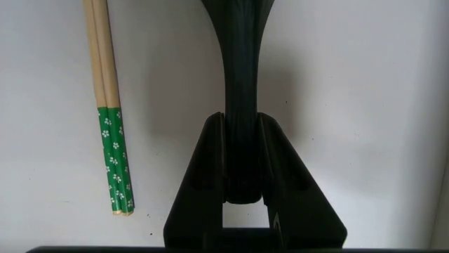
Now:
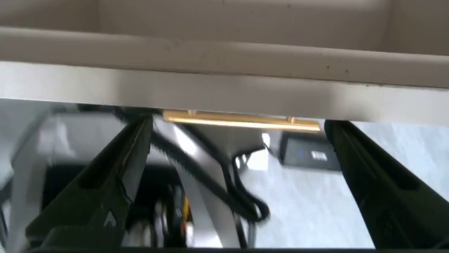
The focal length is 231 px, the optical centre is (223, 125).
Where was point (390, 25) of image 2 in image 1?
out of view
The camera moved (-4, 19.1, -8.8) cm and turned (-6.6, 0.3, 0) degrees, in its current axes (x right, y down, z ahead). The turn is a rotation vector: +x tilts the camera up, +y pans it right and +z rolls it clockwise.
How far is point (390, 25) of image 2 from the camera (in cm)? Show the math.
Same point in image 1: out of view, so can't triangulate
Depth by eye ≈ 24.3 cm
